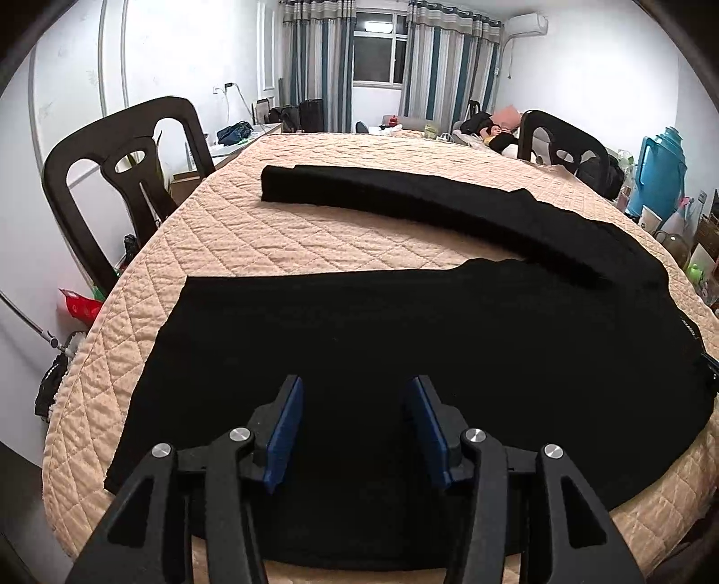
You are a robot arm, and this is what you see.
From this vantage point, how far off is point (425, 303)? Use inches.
Close to 6.9 in.
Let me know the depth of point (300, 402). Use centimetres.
Point (300, 402) sits about 10.8 cm away.
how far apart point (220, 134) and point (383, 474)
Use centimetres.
~246.1 cm
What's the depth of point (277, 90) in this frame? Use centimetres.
I'd estimate 294.1 cm.
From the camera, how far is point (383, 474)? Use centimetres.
Approximately 10.5 cm.
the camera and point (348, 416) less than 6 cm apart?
no
